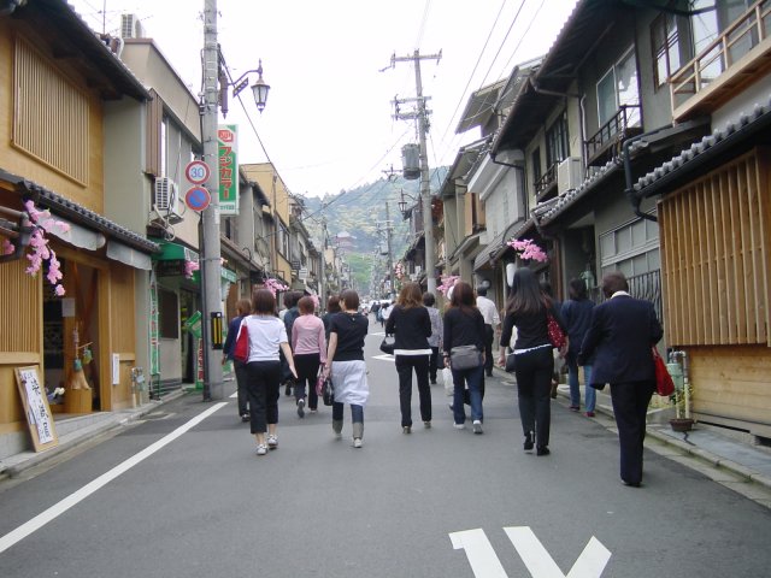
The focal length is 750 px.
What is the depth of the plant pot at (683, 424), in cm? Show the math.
Opposite edges: (669, 423), (694, 423)
Real span ≈ 28.8 cm
Span in the image = 694 − 669 = 25 px
Distance = focal length × real span ÷ span in the image = 750 × 28.8 ÷ 25 = 864.0 cm
